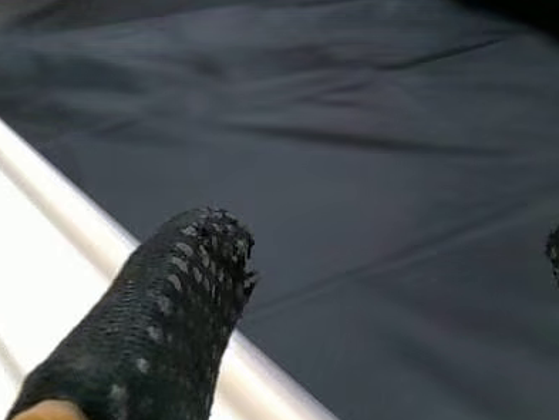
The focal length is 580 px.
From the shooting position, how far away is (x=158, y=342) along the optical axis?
6.8 centimetres

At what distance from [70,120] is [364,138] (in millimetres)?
214

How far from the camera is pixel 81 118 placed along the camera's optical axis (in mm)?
437

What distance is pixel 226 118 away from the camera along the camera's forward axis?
17.05 inches

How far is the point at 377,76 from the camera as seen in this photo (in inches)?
19.63

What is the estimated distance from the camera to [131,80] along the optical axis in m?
0.50

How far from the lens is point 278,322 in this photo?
0.26 meters

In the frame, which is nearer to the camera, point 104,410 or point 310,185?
point 104,410

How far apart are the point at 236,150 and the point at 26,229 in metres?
0.14

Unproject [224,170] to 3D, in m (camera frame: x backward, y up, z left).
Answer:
(-0.369, 0.026, 0.034)

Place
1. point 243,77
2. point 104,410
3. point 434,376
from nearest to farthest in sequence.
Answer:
point 104,410 < point 434,376 < point 243,77

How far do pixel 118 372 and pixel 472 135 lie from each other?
378 millimetres

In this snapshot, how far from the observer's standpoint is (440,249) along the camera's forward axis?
0.29m

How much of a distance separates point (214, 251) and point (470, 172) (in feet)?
0.99

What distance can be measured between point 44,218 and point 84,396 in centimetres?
25.8

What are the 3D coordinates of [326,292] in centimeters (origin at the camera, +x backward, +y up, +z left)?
(-27.1, -3.9, -2.2)

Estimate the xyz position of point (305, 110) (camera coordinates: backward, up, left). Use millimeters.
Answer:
(-442, 77, -20)

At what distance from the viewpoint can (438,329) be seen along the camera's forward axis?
0.810 feet

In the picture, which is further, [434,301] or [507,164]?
[507,164]

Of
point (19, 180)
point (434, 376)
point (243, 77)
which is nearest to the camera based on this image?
point (434, 376)

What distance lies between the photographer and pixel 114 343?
65 mm
